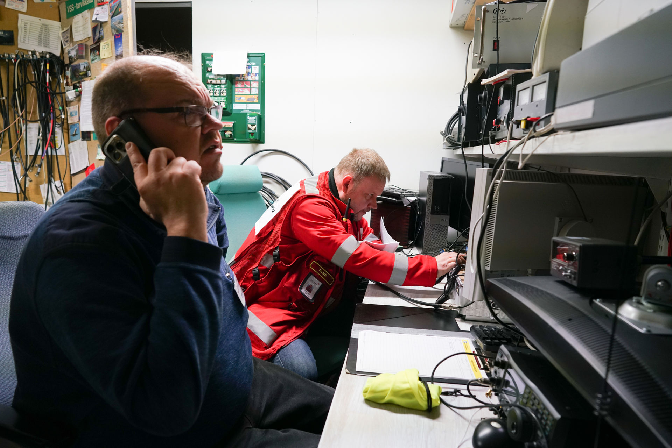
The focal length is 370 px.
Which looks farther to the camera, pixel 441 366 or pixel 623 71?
pixel 441 366

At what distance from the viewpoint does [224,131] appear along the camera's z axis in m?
2.92

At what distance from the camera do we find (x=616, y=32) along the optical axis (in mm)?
516

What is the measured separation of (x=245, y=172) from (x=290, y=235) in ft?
2.31

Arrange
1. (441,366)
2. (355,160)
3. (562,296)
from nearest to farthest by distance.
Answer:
(562,296)
(441,366)
(355,160)

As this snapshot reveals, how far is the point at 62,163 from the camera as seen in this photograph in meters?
2.53

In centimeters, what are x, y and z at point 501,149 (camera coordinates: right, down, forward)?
(45, -20, 101)

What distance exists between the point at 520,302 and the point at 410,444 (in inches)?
13.2

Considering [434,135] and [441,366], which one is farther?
[434,135]

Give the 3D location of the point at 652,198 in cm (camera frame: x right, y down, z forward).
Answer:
(87, -7, 102)

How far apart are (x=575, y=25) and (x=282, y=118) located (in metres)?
2.33

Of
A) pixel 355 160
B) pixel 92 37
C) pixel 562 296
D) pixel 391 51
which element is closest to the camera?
pixel 562 296

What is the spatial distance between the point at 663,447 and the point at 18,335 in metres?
1.00

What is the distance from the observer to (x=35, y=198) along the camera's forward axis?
2.54m

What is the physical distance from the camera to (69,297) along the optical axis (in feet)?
1.97

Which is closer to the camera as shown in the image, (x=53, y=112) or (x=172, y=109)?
(x=172, y=109)

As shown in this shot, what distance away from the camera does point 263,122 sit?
9.50 ft

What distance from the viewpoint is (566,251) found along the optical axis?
65 centimetres

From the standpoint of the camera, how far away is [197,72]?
9.45 ft

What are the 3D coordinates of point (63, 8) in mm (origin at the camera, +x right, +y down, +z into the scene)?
(-1719, -1358, 2342)

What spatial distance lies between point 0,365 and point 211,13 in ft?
8.89

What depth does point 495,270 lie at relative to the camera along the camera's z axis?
0.92 metres

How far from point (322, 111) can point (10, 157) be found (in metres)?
2.12
